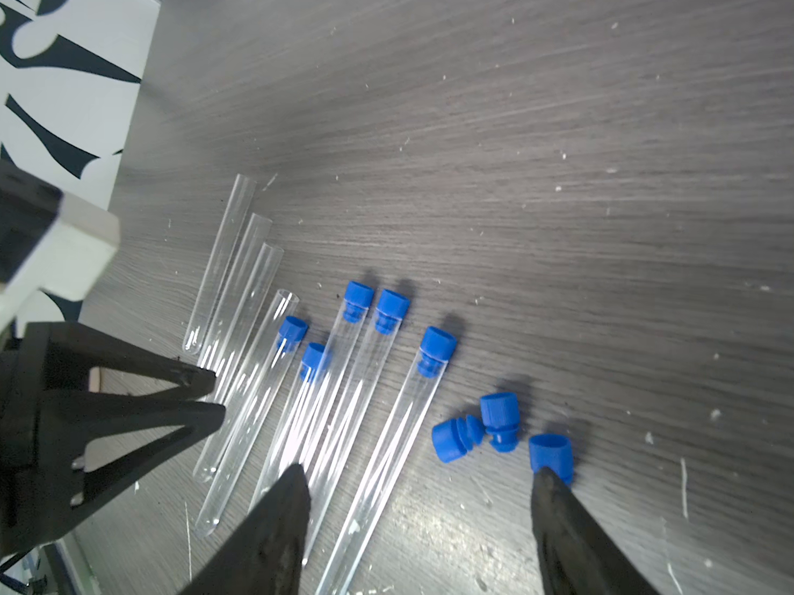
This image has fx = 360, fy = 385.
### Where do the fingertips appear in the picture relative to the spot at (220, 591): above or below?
Above

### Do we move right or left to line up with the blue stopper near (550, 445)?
Right

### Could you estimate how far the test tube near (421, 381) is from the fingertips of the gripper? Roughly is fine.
9 cm

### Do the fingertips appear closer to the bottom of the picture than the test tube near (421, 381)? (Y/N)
Y

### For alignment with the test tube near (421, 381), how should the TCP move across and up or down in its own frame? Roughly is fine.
Left by 1 cm, then down by 4 cm

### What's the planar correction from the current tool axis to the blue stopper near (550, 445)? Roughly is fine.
Right by 4 cm, then down by 3 cm

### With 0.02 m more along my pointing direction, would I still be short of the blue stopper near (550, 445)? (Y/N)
Y

